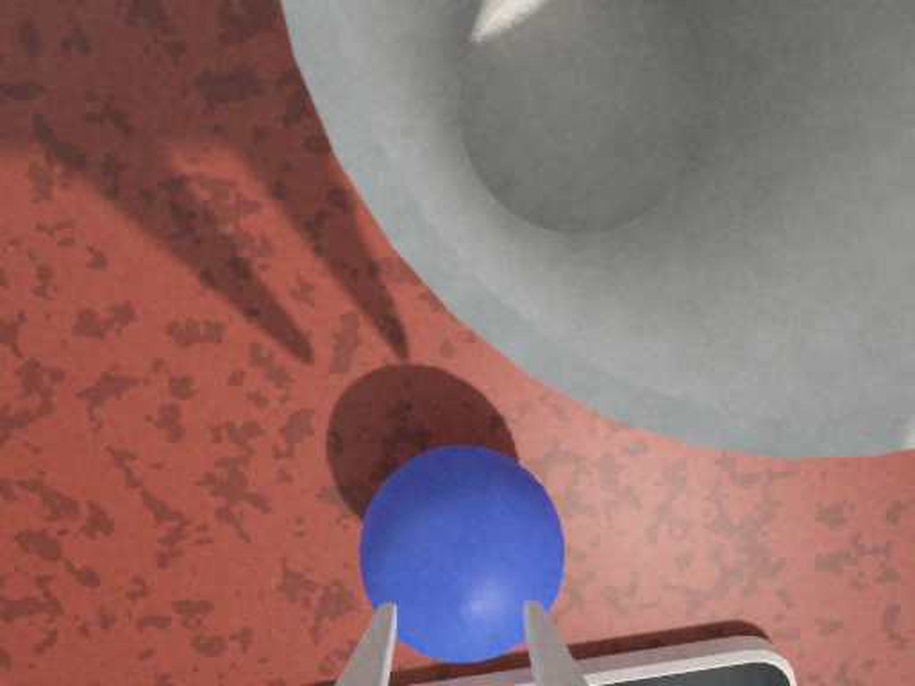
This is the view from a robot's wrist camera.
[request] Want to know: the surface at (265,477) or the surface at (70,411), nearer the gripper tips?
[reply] The surface at (265,477).
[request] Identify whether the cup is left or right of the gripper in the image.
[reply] Right.
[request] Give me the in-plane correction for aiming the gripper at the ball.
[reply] Right 0.0 cm, up 0.2 cm.
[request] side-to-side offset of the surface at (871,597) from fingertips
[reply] Right 9.9 cm.
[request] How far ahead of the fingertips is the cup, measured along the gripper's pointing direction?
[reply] Around 4.5 cm.
